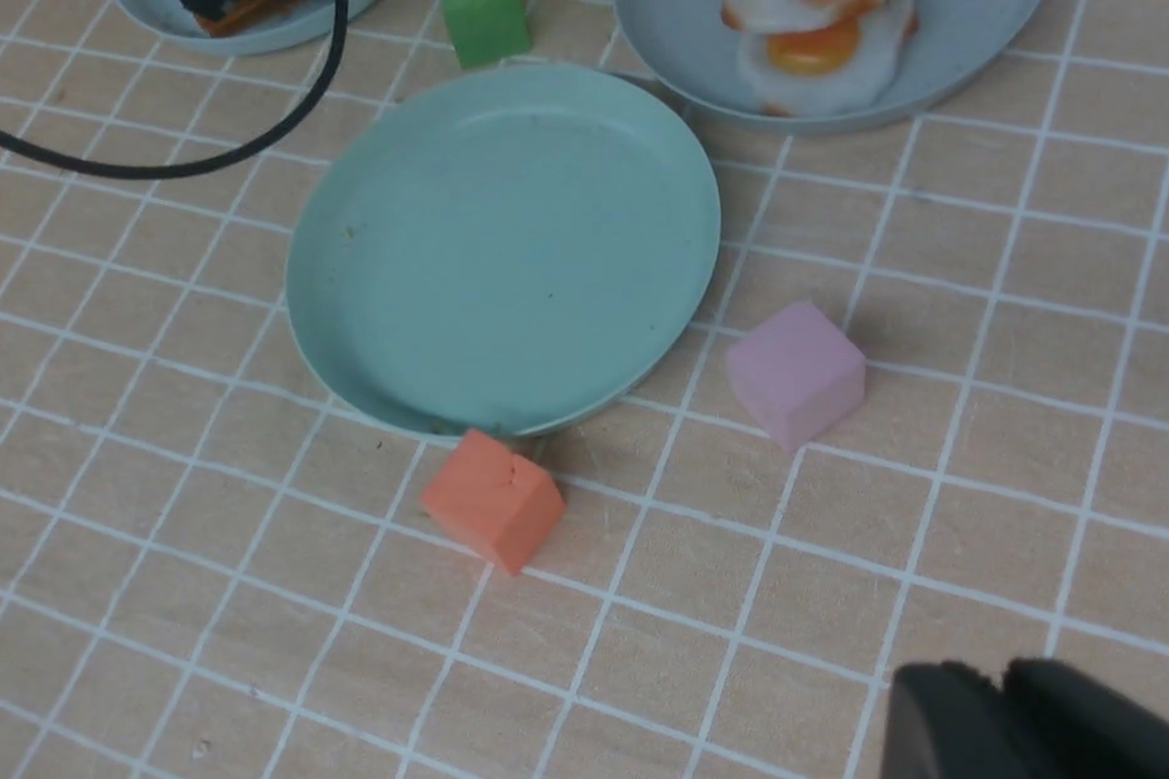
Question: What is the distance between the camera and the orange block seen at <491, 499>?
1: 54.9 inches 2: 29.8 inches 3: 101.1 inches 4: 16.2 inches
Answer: 4

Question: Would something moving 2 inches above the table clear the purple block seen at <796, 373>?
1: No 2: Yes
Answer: 2

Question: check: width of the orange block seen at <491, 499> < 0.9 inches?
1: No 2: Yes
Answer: 1

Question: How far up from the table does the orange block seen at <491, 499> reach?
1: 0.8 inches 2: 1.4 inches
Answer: 2

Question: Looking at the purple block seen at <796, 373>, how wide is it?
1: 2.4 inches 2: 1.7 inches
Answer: 2

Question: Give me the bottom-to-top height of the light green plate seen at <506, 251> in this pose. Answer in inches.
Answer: 0.6 inches.

